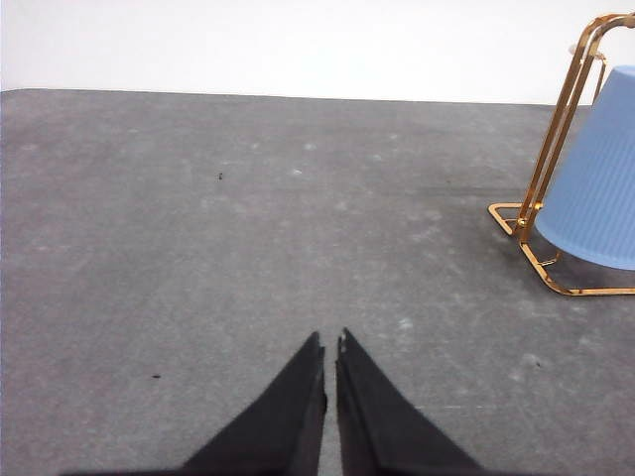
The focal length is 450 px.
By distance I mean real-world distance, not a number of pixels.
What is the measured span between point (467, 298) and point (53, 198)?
0.36 metres

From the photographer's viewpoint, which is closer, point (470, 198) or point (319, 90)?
point (470, 198)

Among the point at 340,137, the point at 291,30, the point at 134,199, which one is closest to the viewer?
the point at 134,199

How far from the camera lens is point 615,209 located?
0.27 m

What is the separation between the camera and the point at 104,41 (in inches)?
25.38

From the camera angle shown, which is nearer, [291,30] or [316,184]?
[316,184]

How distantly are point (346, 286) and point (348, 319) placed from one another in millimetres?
35

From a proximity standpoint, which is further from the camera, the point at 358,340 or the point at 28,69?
the point at 28,69

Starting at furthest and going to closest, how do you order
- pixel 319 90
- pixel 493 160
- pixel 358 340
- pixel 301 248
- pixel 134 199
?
pixel 319 90 → pixel 493 160 → pixel 134 199 → pixel 301 248 → pixel 358 340

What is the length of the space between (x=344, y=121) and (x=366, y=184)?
0.19m

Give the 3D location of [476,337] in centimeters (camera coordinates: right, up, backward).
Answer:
(9.3, -6.4, -28.8)

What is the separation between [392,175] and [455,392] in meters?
0.28

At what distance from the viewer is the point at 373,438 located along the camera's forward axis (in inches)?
2.98

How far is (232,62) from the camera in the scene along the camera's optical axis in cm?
67.1

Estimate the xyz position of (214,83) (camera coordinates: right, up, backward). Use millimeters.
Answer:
(-175, 233, -686)

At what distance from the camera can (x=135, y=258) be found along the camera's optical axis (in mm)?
339

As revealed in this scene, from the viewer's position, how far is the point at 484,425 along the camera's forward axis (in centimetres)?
23.5

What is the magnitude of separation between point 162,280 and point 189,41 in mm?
464

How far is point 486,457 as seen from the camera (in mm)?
220

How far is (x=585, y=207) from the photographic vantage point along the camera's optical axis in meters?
0.28

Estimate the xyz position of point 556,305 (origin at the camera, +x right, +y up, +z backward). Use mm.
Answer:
(158, -48, -317)

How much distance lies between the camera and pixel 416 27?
65.9 centimetres

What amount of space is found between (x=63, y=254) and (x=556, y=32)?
2.317 feet
